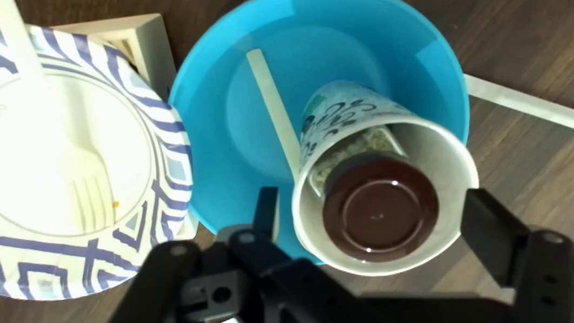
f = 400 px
Between the brown lid at (381, 212) and the blue bowl at (251, 25), the one that comes first in depth is the brown lid.
The camera is separated from the patterned paper cup at (348, 114) by 191 millimetres.
In this photo, of pixel (487, 75) and pixel (74, 300), the more distant one is pixel (74, 300).
The range from the camera to pixel (52, 77) is 217 millimetres.
